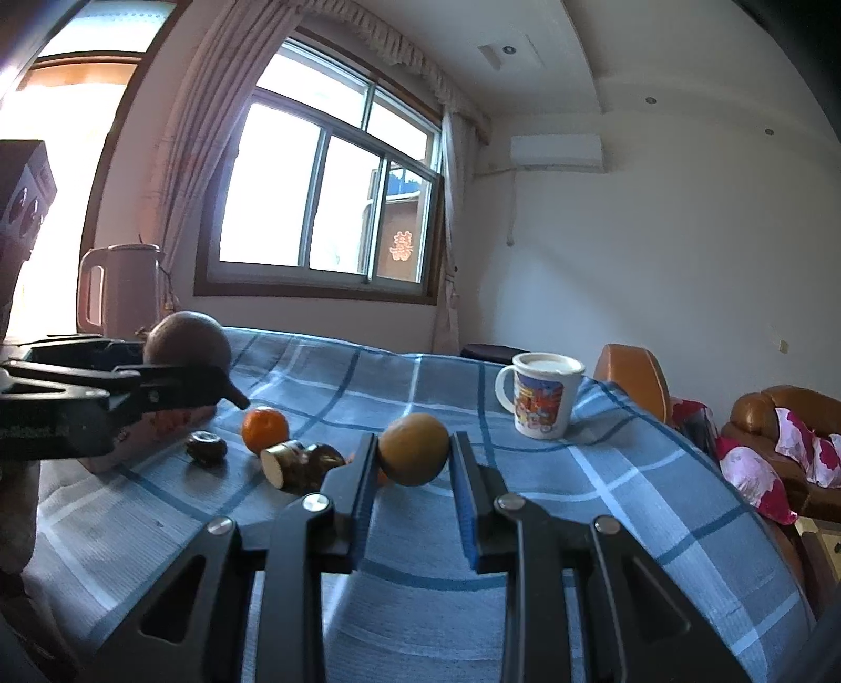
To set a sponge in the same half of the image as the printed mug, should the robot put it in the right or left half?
Right
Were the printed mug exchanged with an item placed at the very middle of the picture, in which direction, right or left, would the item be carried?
Right
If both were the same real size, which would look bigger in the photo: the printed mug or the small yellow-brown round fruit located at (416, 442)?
The small yellow-brown round fruit
